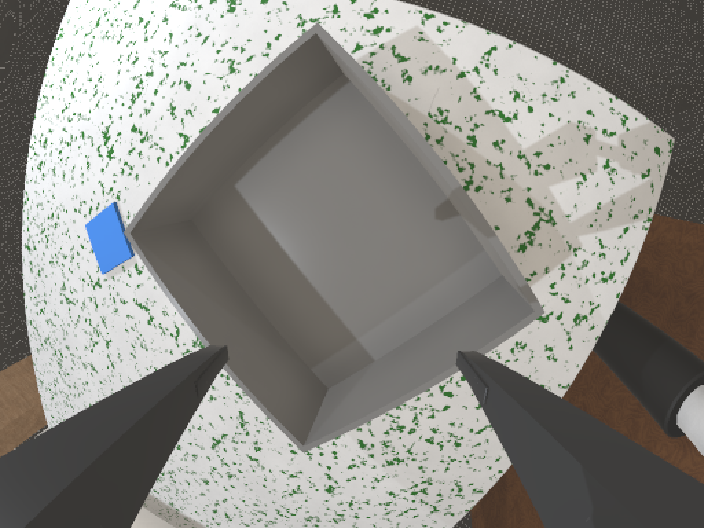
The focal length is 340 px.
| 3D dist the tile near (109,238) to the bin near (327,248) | 24 centimetres |
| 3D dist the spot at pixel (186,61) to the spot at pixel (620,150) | 38 centimetres |
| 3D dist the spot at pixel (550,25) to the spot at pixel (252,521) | 155 centimetres |
